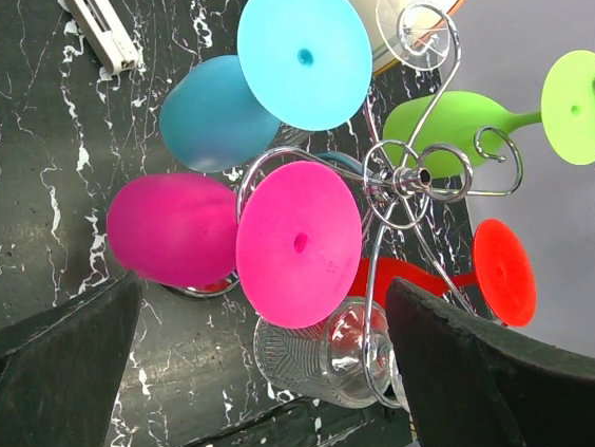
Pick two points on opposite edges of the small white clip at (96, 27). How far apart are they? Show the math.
True span ~ 4.3 cm
Endpoints: (84, 34), (117, 17)
Span in pixels = sqrt((117 - 84)**2 + (34 - 17)**2) = 37 px
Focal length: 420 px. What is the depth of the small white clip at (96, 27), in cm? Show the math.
Depth = focal length * true span / span in pixels = 420 * 4.3 / 37 = 48.8 cm
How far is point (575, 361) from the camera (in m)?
0.073
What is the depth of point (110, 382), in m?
0.121
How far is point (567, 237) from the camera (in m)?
0.736
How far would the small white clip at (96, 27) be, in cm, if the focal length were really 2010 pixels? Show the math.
Depth = focal length * true span / span in pixels = 2010 * 4.3 / 37 = 233.6 cm
